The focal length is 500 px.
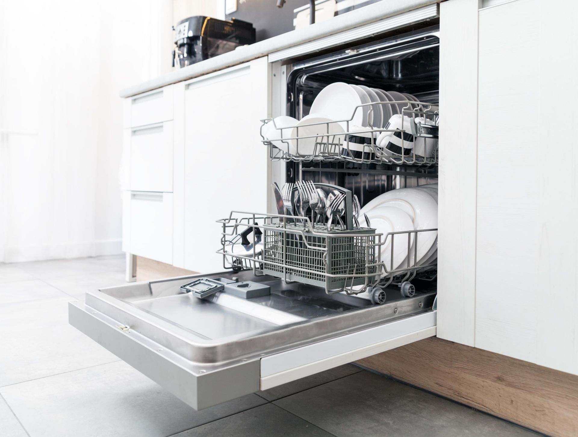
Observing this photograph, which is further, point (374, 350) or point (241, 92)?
point (241, 92)

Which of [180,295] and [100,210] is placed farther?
[100,210]

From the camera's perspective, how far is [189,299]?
1.12 meters

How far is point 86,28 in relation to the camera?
11.5 ft

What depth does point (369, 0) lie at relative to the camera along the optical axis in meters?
1.95

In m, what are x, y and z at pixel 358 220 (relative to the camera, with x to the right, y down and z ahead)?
(0.15, 0.00, 1.06)

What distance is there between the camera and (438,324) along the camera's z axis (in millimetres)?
1078

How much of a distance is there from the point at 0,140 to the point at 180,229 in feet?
6.44

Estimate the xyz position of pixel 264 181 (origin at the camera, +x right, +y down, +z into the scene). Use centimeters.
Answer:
(-8, -12, 159)

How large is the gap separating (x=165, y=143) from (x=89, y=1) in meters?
2.02

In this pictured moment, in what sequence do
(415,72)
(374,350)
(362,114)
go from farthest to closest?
(415,72), (362,114), (374,350)

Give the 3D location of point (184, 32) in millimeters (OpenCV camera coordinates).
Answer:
(-478, -854, 2289)

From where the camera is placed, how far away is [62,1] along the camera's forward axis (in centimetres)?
339

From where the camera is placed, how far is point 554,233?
36.1 inches

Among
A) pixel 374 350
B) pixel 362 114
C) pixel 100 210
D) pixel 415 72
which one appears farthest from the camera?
pixel 100 210

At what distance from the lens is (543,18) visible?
92 cm

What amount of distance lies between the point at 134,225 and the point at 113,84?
5.78 ft

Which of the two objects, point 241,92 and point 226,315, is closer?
point 226,315

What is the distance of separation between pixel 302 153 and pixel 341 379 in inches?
25.9

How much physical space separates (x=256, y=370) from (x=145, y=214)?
1.75 metres

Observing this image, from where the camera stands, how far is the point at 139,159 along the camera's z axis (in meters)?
2.38

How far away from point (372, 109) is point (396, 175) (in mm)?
524

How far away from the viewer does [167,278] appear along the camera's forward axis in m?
1.14
